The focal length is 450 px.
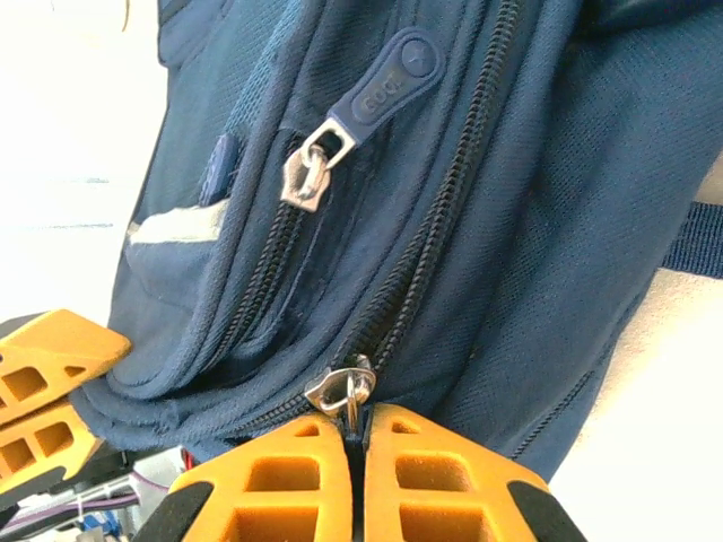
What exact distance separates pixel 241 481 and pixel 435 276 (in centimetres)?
5.1

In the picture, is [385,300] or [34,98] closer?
[385,300]

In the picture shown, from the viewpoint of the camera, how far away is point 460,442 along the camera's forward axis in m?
0.07

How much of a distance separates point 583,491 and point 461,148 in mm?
181

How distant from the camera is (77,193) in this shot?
714mm

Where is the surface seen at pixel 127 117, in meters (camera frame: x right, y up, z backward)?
(-0.315, 0.204, -0.600)

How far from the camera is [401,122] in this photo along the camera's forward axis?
0.298 feet

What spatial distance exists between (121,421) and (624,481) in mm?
191

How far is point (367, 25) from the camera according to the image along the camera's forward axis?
3.67 inches

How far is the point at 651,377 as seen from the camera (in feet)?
0.56

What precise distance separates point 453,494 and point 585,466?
16.6 cm

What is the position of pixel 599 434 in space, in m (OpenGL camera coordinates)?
(0.101, -0.070, -0.186)

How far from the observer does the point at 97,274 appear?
75.2cm

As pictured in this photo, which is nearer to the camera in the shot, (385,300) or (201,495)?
(201,495)

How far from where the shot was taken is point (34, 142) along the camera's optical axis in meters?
0.67

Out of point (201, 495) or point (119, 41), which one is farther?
point (119, 41)

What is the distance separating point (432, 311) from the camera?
0.09 meters

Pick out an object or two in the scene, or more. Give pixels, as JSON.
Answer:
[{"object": "bag", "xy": [542, 203]}]
